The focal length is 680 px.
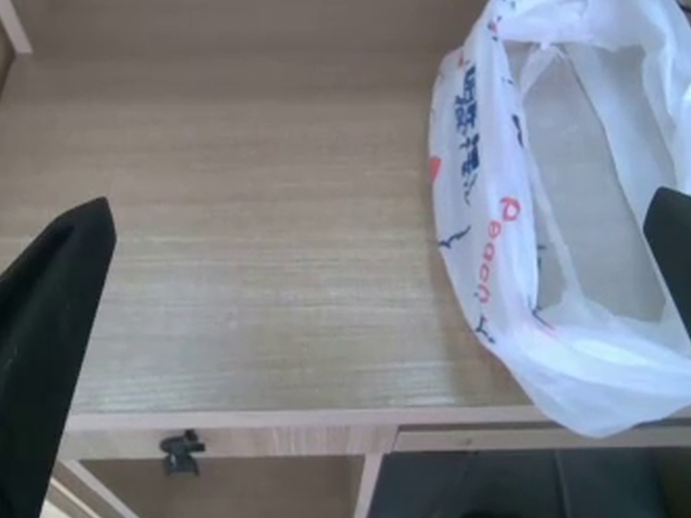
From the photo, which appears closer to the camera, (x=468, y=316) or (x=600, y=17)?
(x=468, y=316)

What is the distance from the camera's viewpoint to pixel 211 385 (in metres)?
0.435

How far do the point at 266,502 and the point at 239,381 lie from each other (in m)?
0.610

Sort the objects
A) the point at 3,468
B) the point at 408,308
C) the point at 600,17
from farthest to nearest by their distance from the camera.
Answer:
the point at 600,17, the point at 408,308, the point at 3,468

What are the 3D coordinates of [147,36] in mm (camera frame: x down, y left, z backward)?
(-201, 180, -611)

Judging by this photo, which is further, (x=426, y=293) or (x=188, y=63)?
(x=188, y=63)

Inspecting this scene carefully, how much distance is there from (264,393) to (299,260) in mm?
102

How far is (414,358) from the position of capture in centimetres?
45.3

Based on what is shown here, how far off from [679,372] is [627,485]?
865 millimetres

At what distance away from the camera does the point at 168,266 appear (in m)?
0.481

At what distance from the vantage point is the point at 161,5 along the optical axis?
2.086ft

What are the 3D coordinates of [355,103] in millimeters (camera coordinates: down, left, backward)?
(-130, -8, -576)

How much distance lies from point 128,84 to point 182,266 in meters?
0.195

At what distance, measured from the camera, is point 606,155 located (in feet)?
1.794

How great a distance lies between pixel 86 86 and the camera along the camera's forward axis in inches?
22.58

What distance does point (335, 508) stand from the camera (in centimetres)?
98.8

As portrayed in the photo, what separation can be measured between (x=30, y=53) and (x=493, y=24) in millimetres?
397

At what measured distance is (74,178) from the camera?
51.9 cm

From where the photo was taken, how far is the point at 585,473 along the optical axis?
3.732ft

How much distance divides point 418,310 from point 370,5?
0.325 m

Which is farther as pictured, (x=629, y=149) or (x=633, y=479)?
(x=633, y=479)

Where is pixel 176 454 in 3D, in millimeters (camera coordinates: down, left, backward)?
(139, 120, -487)

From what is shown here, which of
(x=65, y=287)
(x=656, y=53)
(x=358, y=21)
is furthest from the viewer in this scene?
(x=358, y=21)
